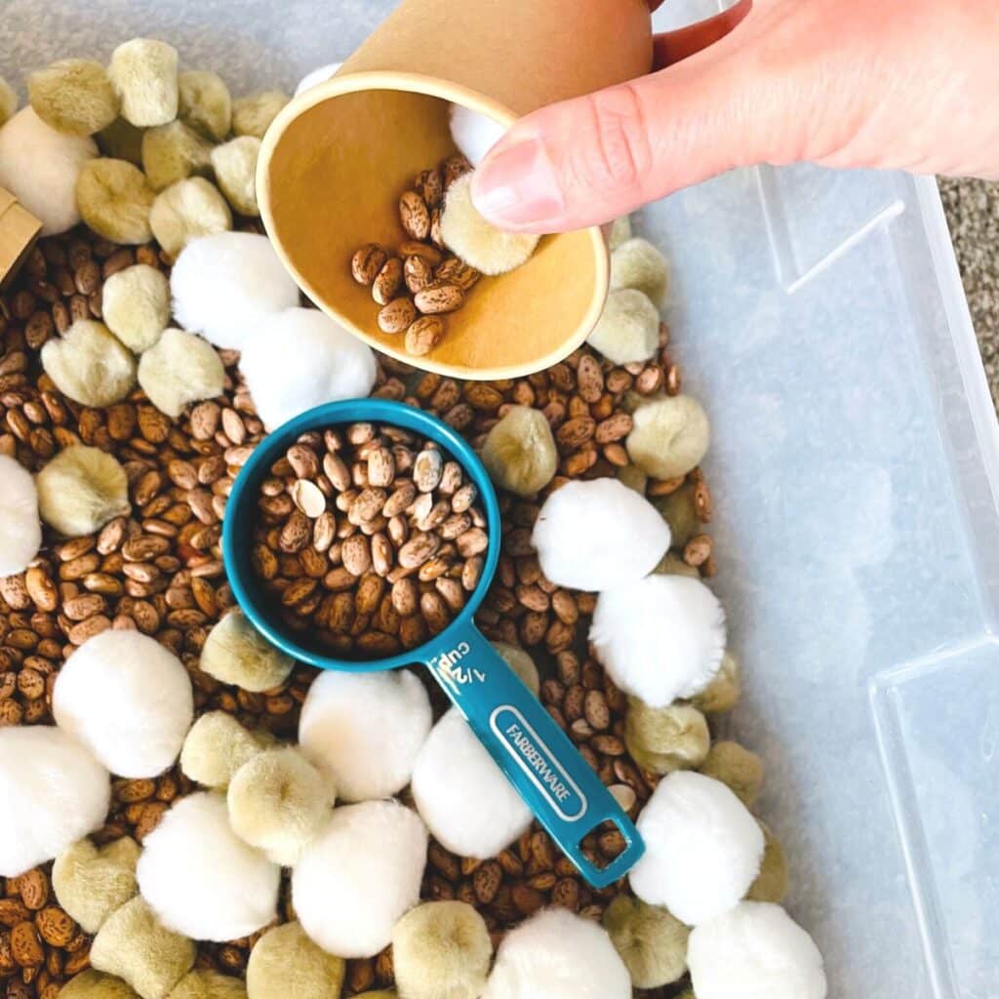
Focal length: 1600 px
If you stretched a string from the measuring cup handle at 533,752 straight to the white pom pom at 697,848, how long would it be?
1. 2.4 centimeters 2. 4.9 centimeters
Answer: 2. 4.9 centimeters
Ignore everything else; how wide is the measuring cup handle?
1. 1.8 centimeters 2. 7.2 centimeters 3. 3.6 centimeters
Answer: 1. 1.8 centimeters
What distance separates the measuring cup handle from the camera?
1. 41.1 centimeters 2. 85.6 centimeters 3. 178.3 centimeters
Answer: 1. 41.1 centimeters
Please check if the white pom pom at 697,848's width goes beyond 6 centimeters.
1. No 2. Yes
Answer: 1. No
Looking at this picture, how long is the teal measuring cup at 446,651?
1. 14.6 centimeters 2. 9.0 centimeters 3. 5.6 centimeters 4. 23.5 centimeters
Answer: 1. 14.6 centimeters
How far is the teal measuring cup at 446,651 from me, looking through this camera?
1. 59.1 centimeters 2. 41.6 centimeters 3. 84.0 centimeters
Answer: 2. 41.6 centimeters
